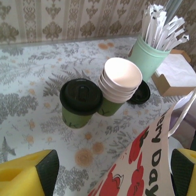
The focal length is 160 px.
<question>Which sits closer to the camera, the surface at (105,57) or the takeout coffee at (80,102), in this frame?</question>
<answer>The takeout coffee at (80,102)</answer>
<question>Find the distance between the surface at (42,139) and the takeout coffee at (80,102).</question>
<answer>5.7 inches</answer>
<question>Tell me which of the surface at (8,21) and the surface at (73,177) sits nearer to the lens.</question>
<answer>The surface at (73,177)</answer>
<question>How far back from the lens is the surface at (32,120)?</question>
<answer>15.4 inches</answer>
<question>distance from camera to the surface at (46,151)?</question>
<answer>3.5 inches</answer>
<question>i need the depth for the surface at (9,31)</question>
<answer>20.0 inches</answer>
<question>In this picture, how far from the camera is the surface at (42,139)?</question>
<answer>14.6 inches</answer>
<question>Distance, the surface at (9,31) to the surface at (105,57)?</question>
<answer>12.5 inches</answer>
